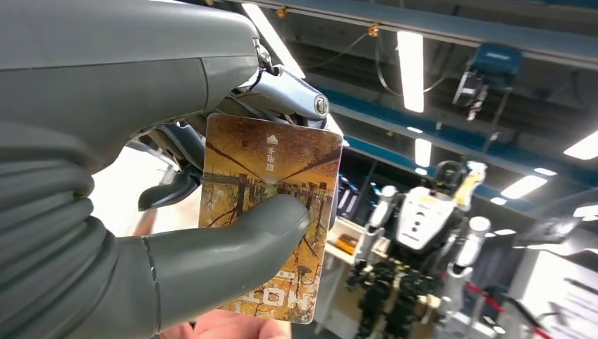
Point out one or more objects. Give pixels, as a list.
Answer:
- brown room key (271,164)

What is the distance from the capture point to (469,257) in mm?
1693

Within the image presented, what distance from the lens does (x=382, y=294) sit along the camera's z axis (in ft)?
6.340
